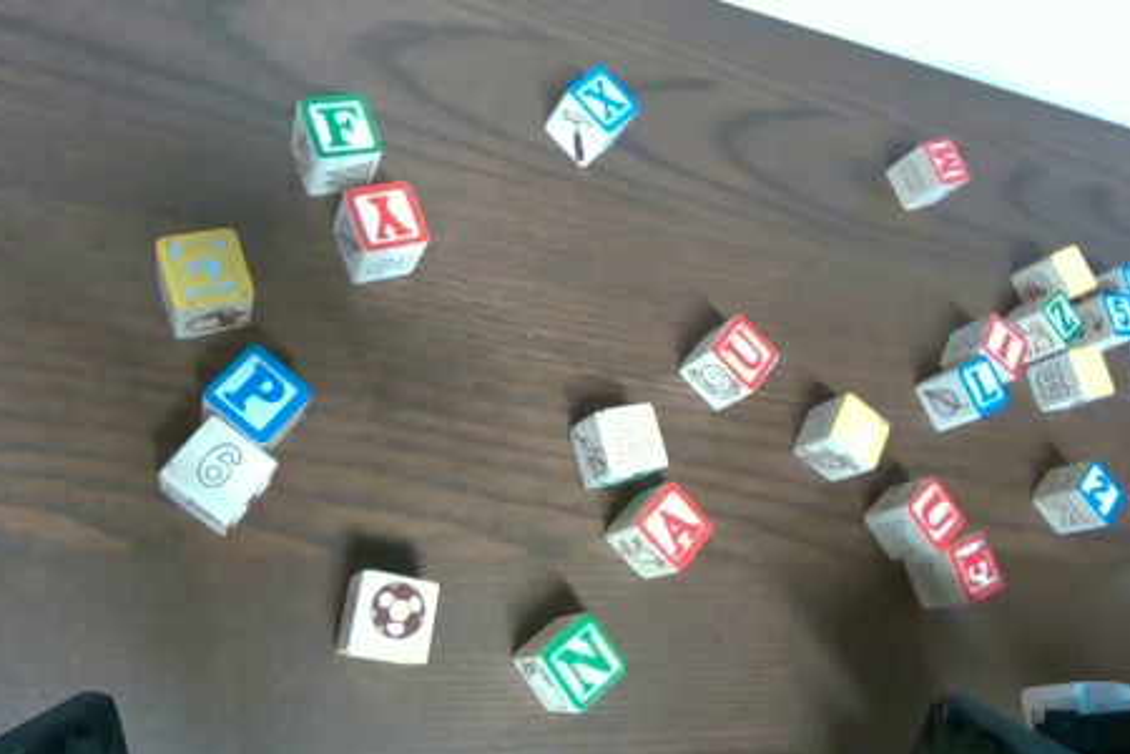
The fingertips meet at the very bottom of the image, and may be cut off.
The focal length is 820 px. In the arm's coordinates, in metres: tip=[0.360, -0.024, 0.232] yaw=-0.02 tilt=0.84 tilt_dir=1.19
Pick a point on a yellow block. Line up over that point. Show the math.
Yellow block: pixel (202, 267)
Spot straight below the gripper: (274, 724)
Gap right in the image ≈ -0.046 m
Gap up in the image ≈ 0.166 m
Image right, in the arm's axes = (cos(yaw), sin(yaw)) = (cos(-0.02), sin(-0.02)) = (1.000, -0.020)
Image up, in the arm's axes = (-sin(yaw), cos(yaw)) = (0.020, 1.000)
Move = gap right × image right + gap up × image up = -0.046 × (1.000, -0.020) + 0.166 × (0.020, 1.000) = (-0.043, 0.167) m
Goal = tip + move = (0.360, -0.024) + (-0.043, 0.167) = (0.317, 0.143) m
Length of the move = √((-0.043)² + 0.167²) = 0.172 m
Lined up already (within 0.02 m)? 0.172 ≥ 0.02, so no
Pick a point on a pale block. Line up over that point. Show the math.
Pale block: pixel (392, 601)
Spot straight below the gripper: (274, 724)
Gap right in the image ≈ 0.036 m
Gap up in the image ≈ 0.045 m
Image right, in the arm's axes = (cos(yaw), sin(yaw)) = (cos(-0.02), sin(-0.02)) = (1.000, -0.020)
Image up, in the arm's axes = (-sin(yaw), cos(yaw)) = (0.020, 1.000)
Move = gap right × image right + gap up × image up = 0.036 × (1.000, -0.020) + 0.045 × (0.020, 1.000) = (0.037, 0.044) m
Goal = tip + move = (0.360, -0.024) + (0.037, 0.044) = (0.397, 0.020) m
Length of the move = √(0.037² + 0.044²) = 0.057 m
Lined up already (within 0.02 m)? 0.057 ≥ 0.02, so no
